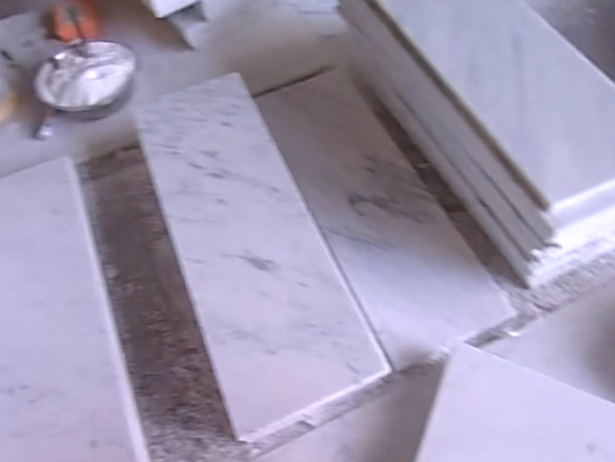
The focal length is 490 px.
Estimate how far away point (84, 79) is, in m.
0.73
